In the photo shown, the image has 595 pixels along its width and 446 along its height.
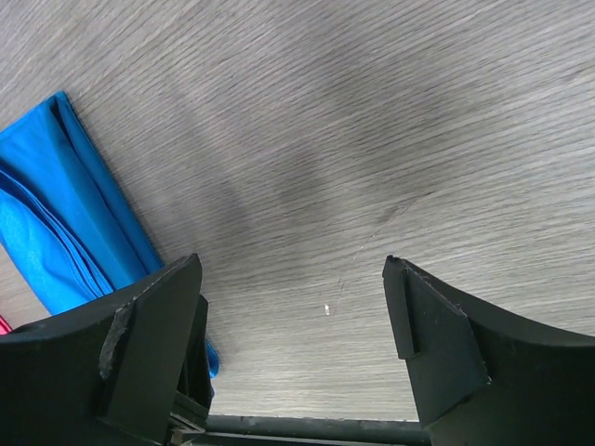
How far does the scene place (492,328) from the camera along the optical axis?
0.075m

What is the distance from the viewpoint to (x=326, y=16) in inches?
6.50

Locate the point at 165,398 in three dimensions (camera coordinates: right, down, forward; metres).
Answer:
(-0.042, 0.055, 0.113)

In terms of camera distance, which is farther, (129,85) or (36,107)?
(36,107)

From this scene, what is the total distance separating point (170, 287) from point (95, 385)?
0.044 metres

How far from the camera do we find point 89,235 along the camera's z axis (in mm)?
272

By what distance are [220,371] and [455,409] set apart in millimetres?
249

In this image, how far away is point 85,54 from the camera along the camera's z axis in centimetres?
22.5

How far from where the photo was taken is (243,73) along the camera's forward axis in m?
0.192

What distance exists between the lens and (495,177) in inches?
6.51

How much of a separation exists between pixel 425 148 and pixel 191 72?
5.25 inches

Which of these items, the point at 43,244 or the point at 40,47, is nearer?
the point at 40,47

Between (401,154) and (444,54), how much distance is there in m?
0.047

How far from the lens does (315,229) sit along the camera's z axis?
212mm

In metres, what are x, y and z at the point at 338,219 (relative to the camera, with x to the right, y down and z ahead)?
(0.022, -0.002, 0.204)

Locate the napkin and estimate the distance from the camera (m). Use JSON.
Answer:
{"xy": [65, 214], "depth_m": 0.278}

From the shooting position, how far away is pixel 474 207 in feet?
0.571

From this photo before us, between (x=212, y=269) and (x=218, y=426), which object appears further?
(x=218, y=426)
